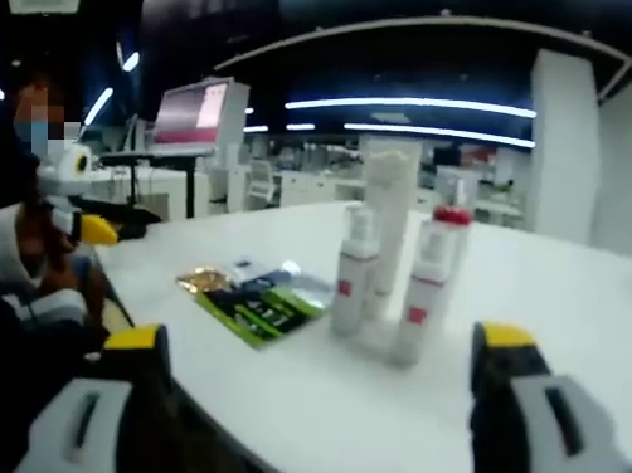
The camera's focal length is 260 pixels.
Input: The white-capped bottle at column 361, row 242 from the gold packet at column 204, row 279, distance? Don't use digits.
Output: twenty-two centimetres
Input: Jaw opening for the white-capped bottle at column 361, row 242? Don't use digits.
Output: three centimetres
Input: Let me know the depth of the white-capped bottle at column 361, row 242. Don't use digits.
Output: twenty-two centimetres
